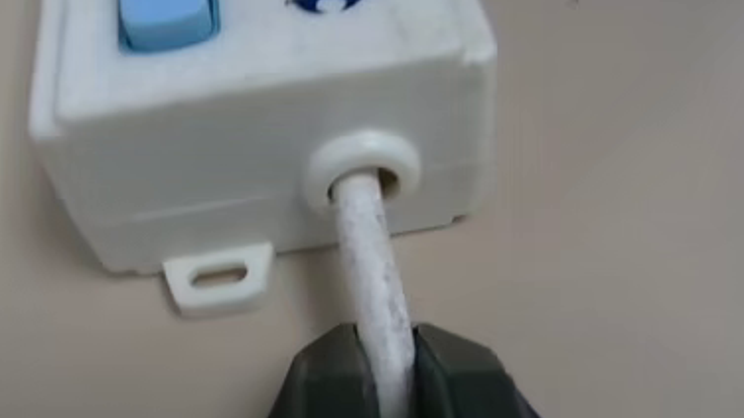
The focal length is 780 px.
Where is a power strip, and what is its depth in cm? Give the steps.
Location: (265, 28)
Edges: (36, 67), (494, 67)
Size in pixels = 494 - 36 = 458 px
Actual size ≈ 5.7 cm
Depth = focal length · actual size / size in pixels = 780 · 5.7 / 458 = 9.7 cm
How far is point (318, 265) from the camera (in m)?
0.113
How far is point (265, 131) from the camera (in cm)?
9.6
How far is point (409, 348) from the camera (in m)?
0.090
